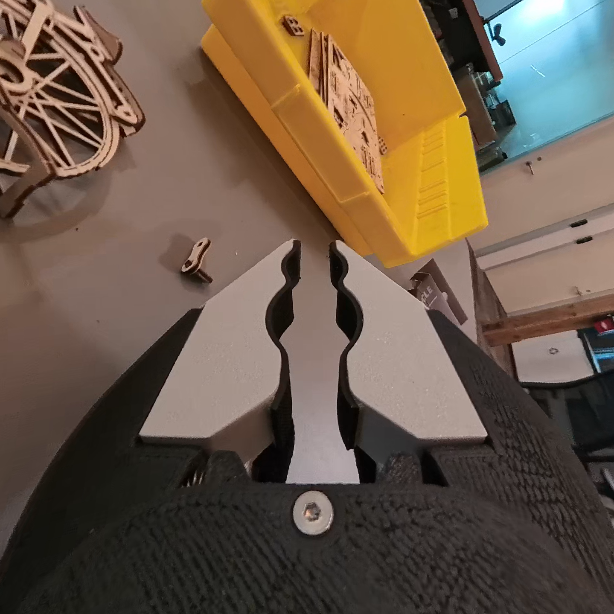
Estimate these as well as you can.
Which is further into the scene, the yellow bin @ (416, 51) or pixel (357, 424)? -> the yellow bin @ (416, 51)
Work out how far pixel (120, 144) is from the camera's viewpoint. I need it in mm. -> 147 millimeters
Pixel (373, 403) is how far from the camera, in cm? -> 7.2 centimeters
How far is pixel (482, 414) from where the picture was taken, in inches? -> 2.7 inches
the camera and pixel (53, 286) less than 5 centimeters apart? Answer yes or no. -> no
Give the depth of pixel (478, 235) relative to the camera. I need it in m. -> 4.134 meters
